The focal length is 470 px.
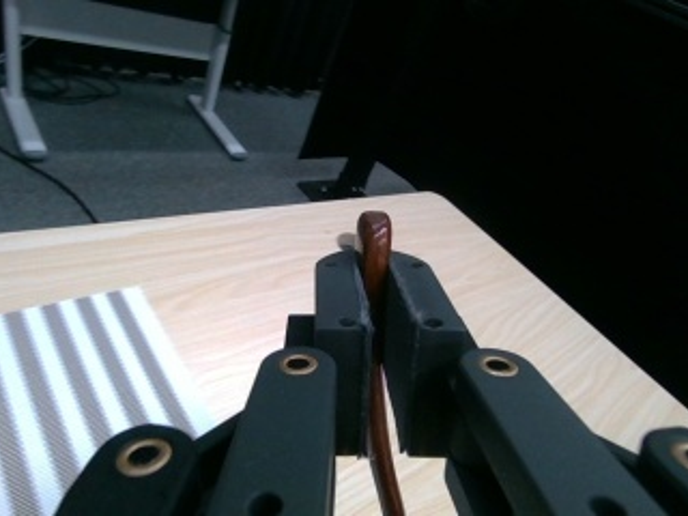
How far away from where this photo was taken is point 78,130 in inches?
65.78

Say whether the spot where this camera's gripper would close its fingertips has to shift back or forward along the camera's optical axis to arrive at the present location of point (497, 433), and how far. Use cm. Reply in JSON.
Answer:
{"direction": "back", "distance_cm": 5.5}

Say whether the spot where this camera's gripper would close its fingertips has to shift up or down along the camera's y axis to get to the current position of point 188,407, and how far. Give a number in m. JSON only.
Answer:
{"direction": "down", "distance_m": 0.094}

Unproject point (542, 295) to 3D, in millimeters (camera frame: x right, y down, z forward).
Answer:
(260, 49, 620)

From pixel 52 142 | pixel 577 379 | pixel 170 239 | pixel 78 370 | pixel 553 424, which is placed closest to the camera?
pixel 553 424

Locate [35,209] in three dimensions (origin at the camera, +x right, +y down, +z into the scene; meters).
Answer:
(-0.892, -0.140, 1.309)

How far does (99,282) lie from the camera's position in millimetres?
363

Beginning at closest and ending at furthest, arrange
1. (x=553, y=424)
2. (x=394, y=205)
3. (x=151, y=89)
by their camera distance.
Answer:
(x=553, y=424), (x=394, y=205), (x=151, y=89)

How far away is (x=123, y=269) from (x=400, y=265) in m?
0.34

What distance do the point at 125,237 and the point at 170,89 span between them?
2.05m

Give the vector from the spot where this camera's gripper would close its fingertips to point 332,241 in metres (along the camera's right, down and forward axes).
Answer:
(-0.019, -0.026, 0.417)

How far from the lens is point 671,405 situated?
53.9cm

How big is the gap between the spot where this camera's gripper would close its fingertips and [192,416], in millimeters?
245

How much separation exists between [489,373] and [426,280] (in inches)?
1.12

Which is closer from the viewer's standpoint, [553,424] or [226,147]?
[553,424]

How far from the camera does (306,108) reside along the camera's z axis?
265.8 cm

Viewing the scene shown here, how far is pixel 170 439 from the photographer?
56 mm

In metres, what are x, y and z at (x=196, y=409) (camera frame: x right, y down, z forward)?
(-0.101, 0.104, 0.315)

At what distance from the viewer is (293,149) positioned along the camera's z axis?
219.8cm

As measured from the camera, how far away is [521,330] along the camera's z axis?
0.54 m

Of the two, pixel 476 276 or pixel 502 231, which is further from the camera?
pixel 502 231

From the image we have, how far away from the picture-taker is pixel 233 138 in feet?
6.51

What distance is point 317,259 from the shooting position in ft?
1.62

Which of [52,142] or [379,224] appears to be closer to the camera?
[379,224]

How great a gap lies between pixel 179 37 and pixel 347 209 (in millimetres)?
1635

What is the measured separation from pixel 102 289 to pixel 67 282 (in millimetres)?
25

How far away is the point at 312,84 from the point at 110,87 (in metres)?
1.20
